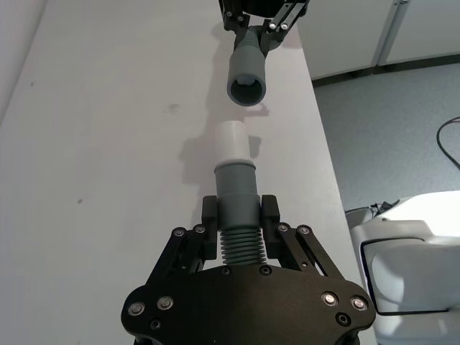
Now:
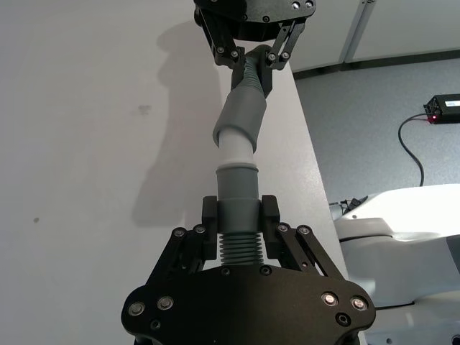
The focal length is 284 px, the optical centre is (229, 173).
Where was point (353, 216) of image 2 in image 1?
[383, 219]
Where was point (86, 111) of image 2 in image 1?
[124, 111]
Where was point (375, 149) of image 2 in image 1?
[410, 153]
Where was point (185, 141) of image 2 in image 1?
[208, 135]
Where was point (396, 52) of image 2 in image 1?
[434, 52]
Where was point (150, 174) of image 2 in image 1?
[176, 164]
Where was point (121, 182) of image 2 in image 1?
[152, 171]
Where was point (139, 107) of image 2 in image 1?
[169, 107]
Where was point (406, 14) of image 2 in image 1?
[445, 12]
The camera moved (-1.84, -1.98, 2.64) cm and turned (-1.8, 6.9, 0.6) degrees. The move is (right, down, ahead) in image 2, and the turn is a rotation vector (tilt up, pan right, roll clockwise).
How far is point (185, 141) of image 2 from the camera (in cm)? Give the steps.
Match in image 1: (208, 135)
Lens distortion: small
Without the rotation = (208, 135) rotated by (1.8, -6.9, -0.6) degrees = (172, 126)
Disparity in y = 126 - 141 = -15 px
Pixels from centre = 126 - 173 = -47 px
Depth = (focal length * move down - pixels from centre * move ahead) / disparity = (284 * (-1.98) - (-47) * 2.64) / (-15) = (-562.32 - (-124.08)) / (-15) = -438.24 / (-15) = 29.2 cm
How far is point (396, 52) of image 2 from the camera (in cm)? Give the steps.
Match in image 1: (434, 52)
Lens distortion: small
Without the rotation = (434, 52) rotated by (1.8, -6.9, -0.6) degrees = (387, 49)
Disparity in x = 387 - 396 = -9 px, too small to triangulate
Estimated depth: about 112.4 cm
